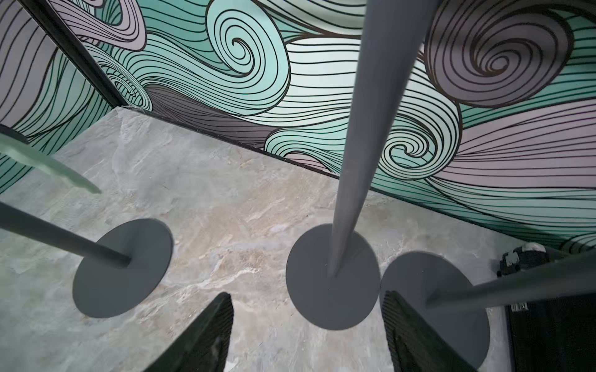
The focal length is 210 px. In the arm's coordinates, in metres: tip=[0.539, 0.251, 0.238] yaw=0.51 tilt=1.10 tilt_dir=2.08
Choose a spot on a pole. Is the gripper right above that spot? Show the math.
Pole: pixel (94, 251)
Where the gripper would land: (304, 334)
Offset right in the image ≈ -0.280 m
Offset up in the image ≈ 0.079 m
Image right, in the arm's axes = (cos(yaw), sin(yaw)) = (cos(0.51), sin(0.51)) = (0.873, 0.488)
Image up, in the arm's axes = (-sin(yaw), cos(yaw)) = (-0.488, 0.873)
Move = offset right · image right + offset up · image up = -0.280 · (0.873, 0.488) + 0.079 · (-0.488, 0.873) = (-0.283, -0.068) m
Target = tip + move = (0.539, 0.251) + (-0.283, -0.068) = (0.256, 0.183) m
Distance to move = √((-0.283)² + (-0.068)²) = 0.291 m
Lined up (within 0.02 m)? 0.291 ≥ 0.02, so no
